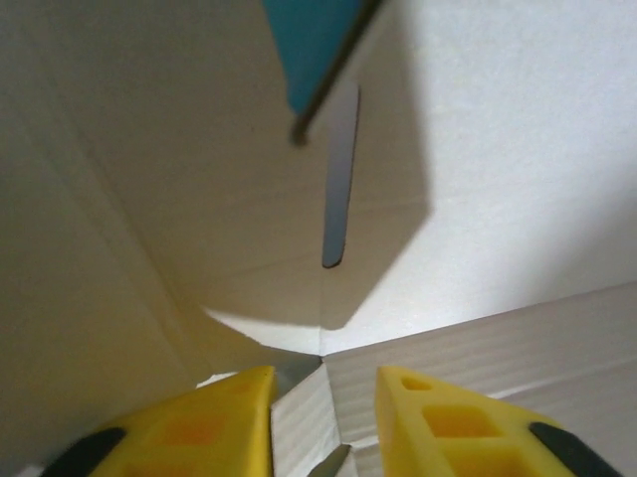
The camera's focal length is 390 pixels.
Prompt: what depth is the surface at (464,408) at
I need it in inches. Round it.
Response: 3 inches

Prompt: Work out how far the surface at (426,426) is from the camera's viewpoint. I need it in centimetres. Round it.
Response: 6 centimetres

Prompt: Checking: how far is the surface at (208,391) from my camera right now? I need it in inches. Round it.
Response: 3 inches

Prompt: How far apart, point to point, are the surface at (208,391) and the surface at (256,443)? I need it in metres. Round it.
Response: 0.02 metres

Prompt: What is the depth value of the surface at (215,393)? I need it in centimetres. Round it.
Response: 8 centimetres

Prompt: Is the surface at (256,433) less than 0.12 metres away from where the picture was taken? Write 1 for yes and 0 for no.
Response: 1

